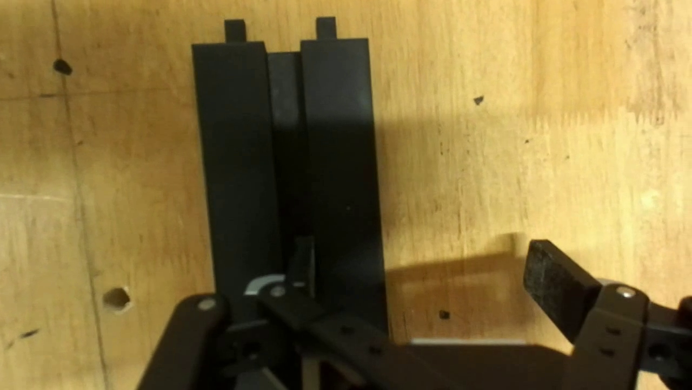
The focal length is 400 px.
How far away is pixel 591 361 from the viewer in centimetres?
8.0

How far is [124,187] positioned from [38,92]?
0.046m

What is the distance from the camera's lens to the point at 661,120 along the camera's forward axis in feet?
0.587

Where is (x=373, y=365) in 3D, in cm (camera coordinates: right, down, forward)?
(0.5, 3.4, 8.0)

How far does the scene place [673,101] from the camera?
179 millimetres

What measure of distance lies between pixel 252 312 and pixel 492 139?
0.120 meters

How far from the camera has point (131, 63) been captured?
152mm

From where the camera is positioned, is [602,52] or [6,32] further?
[602,52]

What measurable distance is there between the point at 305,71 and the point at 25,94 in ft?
0.342

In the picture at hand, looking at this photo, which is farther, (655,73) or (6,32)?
(655,73)

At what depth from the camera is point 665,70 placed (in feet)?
0.583

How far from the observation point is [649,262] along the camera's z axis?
0.182m

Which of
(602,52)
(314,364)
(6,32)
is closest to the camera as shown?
(314,364)

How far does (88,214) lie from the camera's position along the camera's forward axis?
0.153 m

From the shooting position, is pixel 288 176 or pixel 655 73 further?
pixel 655 73

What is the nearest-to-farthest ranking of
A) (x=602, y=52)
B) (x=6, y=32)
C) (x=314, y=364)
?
(x=314, y=364)
(x=6, y=32)
(x=602, y=52)

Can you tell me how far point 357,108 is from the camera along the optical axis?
152mm

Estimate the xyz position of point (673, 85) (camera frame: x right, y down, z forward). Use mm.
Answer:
(146, -50, 179)

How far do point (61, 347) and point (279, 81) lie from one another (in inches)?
5.22

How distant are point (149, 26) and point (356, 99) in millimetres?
84

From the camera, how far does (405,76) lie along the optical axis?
164 mm

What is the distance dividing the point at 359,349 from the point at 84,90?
0.141 metres

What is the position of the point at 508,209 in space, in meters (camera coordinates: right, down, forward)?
(0.070, 0.005, 0.172)
